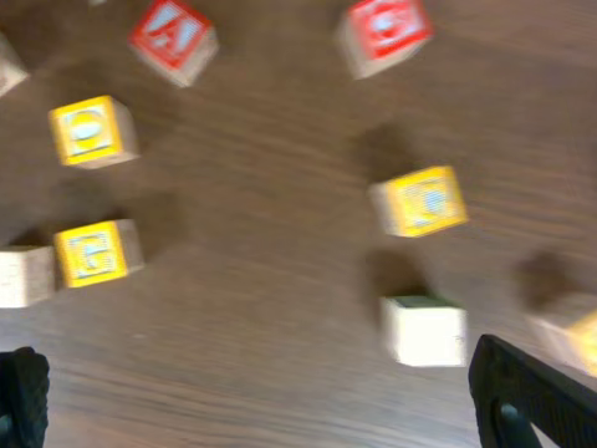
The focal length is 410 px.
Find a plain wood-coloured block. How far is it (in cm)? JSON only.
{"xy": [10, 273], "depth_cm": 21.7}
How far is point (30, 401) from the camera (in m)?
0.080
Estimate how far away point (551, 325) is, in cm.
22.2
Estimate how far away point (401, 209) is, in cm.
21.1
